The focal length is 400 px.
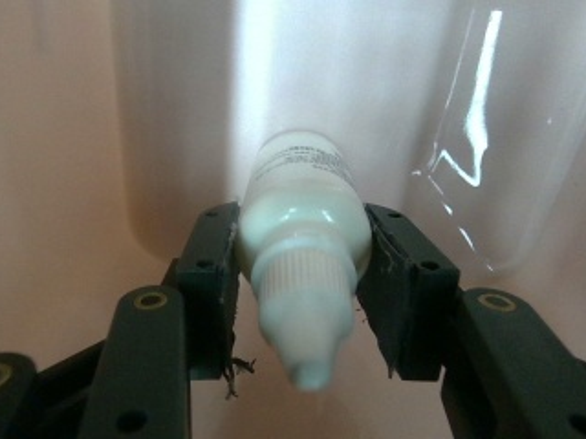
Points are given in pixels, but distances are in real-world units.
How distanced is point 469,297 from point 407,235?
0.019 metres

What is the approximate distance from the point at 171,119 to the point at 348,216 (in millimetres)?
72

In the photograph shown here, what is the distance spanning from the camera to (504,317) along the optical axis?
2.67 inches

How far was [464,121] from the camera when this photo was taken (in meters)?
0.127

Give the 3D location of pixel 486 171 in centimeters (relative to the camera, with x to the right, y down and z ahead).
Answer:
(6.2, -1.6, 13.4)

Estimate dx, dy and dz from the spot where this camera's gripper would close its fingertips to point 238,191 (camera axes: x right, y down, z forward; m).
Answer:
(-0.018, -0.016, 0.022)

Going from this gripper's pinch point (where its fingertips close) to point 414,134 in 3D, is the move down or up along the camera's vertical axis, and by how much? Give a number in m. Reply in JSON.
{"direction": "up", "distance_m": 0.033}

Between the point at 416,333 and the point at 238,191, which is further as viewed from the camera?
the point at 238,191

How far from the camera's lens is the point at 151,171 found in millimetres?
130

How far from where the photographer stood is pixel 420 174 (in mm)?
134

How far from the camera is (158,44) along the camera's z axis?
0.371 feet

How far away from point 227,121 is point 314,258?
7.0cm

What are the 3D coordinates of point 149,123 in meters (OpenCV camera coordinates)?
(-0.046, -0.030, 0.123)

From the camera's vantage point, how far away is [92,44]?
0.109m

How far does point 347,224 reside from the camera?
0.079 meters

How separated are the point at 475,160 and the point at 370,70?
4.5cm

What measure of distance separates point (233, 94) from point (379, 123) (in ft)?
0.152

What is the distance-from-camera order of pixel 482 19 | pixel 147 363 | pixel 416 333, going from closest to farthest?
pixel 147 363 → pixel 416 333 → pixel 482 19

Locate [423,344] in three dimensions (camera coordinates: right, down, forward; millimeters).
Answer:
(25, 24, 78)

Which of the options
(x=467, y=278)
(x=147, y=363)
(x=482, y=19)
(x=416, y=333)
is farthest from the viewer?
(x=467, y=278)

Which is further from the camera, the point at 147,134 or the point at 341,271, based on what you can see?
the point at 147,134

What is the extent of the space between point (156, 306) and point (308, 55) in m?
0.085

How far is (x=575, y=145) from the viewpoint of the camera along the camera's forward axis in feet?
0.427

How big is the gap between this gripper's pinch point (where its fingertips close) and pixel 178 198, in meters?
0.047

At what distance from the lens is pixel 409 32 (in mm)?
115

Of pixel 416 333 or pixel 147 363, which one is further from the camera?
pixel 416 333

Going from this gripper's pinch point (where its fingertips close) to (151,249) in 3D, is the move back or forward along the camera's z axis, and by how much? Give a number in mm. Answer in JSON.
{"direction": "forward", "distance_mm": 31}
